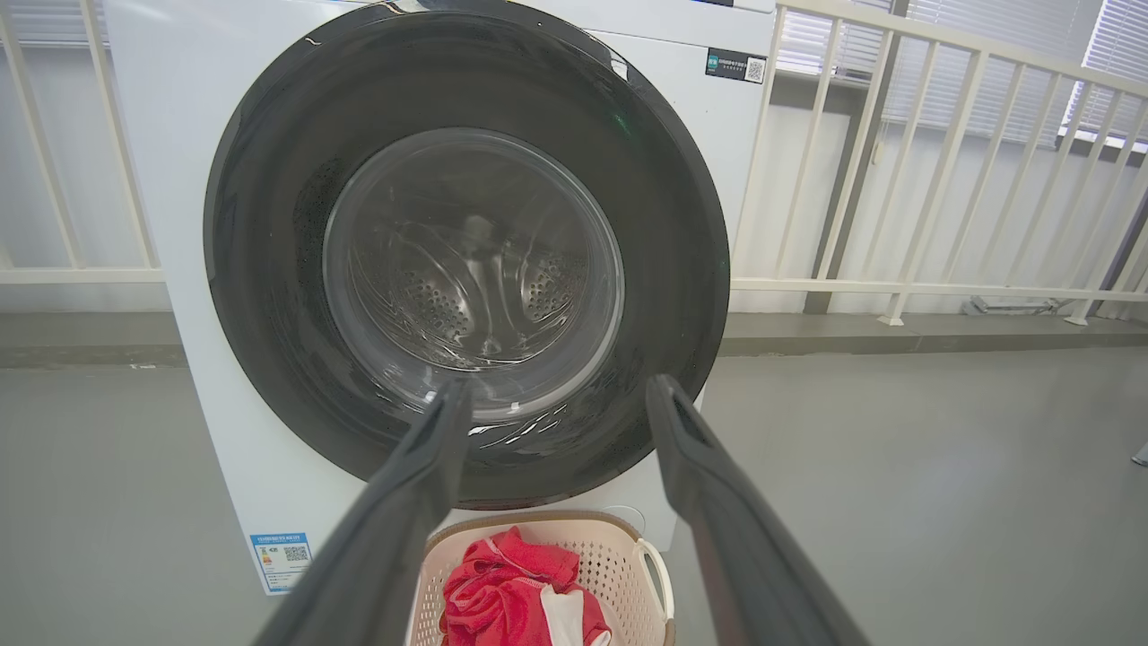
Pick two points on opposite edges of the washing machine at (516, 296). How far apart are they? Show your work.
True size ≈ 55.8 cm
Opposite edges: (170, 296), (727, 296)
Size in the image = 727 - 170 = 557 px
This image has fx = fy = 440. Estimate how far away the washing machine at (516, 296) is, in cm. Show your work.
Distance from the camera = focal length * true size / size in the image = 440 * 55.8 / 557 = 44.1 cm
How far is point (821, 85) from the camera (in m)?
1.358
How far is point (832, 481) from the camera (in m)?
0.959
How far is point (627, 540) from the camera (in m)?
0.603
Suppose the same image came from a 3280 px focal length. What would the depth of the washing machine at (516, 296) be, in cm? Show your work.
Distance from the camera = focal length * true size / size in the image = 3280 * 55.8 / 557 = 328.6 cm
